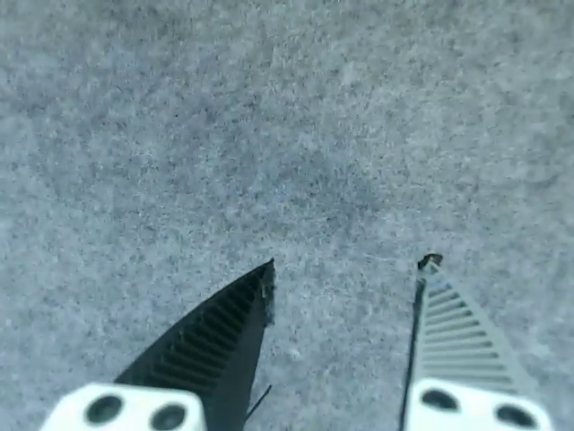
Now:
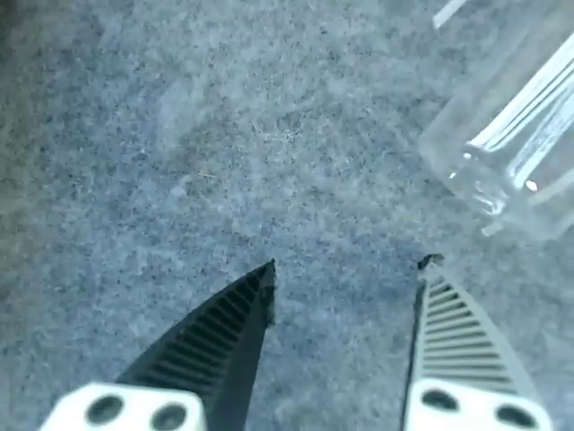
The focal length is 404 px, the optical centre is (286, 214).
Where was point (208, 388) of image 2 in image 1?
on the gripper
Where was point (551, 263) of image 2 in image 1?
out of view
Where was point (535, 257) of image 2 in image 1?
out of view
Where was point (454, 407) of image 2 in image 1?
on the gripper
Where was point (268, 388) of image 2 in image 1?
out of view
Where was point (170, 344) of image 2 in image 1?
on the gripper
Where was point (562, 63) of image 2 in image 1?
out of view
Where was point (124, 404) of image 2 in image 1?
on the gripper
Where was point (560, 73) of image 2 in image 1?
out of view
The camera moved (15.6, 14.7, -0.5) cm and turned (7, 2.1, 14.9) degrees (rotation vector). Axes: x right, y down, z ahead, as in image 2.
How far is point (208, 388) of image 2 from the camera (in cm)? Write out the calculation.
In image 1: it moves with the camera, so can't triangulate
Depth by eye: about 8.3 cm
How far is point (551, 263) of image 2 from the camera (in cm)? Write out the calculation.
In image 1: out of view, so can't triangulate
Depth by eye: about 12.0 cm
